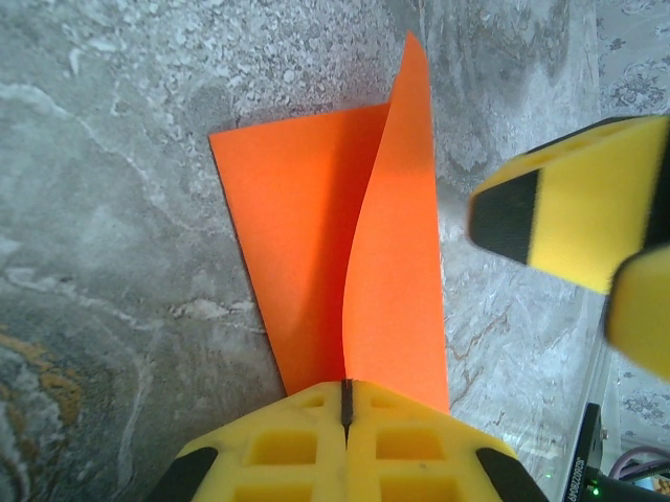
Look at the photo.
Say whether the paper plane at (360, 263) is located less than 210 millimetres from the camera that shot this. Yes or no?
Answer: Yes.
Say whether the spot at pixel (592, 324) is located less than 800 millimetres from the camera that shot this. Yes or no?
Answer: Yes.
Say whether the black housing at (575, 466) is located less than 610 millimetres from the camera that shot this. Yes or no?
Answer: Yes.
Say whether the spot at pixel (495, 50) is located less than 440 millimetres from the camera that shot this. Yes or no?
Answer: Yes.
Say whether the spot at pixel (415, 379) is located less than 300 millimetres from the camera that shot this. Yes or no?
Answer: Yes.
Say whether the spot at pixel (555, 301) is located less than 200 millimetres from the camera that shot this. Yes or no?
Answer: No.
